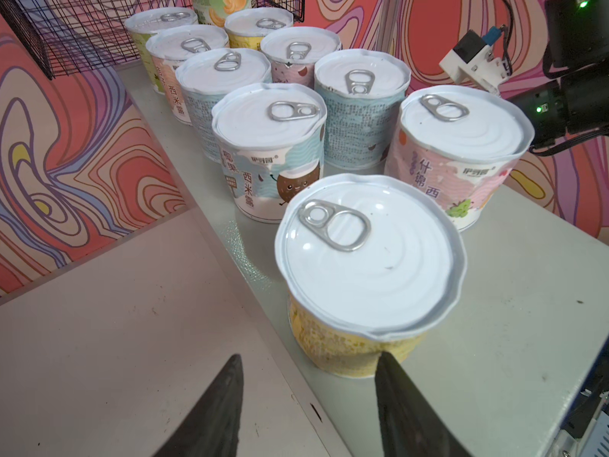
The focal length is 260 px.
spatial distance the surface at x=327, y=136 to the surface at x=591, y=205: 27.7 in
more distant: the surface at x=496, y=40 or the surface at x=327, y=136: The surface at x=496, y=40
measured depth of the surface at x=365, y=289: 3.7 in
distance from camera to the surface at x=591, y=205: 21.8 in
